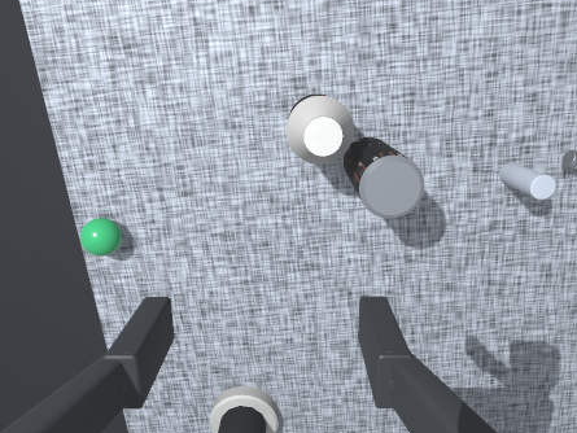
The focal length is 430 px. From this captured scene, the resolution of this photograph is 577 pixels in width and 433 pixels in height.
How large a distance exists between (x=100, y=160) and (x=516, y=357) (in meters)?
0.56

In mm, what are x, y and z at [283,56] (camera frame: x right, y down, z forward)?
(-5, -166, 444)

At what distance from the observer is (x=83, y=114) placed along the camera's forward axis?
466 mm

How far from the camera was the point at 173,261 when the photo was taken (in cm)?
51.5

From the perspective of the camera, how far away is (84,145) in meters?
0.48

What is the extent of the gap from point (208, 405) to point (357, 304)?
0.803 feet

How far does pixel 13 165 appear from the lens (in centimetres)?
136.1

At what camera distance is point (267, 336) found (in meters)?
0.54

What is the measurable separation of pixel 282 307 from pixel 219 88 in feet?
0.88

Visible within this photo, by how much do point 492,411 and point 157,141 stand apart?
545 mm

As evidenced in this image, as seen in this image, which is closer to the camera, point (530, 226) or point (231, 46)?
point (231, 46)

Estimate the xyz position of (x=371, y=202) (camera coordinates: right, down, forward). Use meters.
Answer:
(0.068, -0.011, 0.350)

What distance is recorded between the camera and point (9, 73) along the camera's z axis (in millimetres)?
1279

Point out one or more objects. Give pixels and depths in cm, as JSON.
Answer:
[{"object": "bottle", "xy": [319, 128], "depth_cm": 32.9}, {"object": "cylinder", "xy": [528, 180], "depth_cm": 41.8}, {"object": "ball", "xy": [101, 236], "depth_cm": 46.5}, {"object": "can", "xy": [383, 178], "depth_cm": 34.4}]

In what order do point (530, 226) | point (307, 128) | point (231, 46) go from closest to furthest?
point (307, 128)
point (231, 46)
point (530, 226)

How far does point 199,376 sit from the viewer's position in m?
0.56

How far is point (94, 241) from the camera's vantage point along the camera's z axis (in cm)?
46.3
